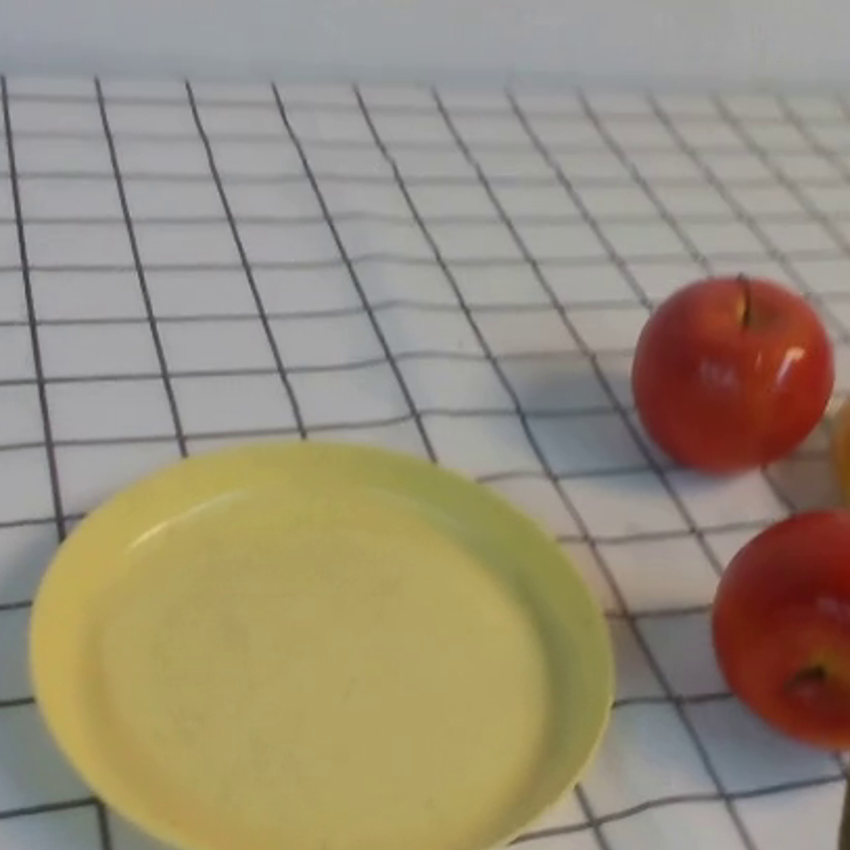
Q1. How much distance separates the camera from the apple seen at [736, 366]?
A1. Approximately 46.5 cm

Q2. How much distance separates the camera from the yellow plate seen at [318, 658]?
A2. Approximately 40.4 cm

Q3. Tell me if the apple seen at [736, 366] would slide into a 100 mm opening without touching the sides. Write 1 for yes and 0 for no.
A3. 1

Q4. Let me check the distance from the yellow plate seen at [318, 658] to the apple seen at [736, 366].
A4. Approximately 18.8 cm

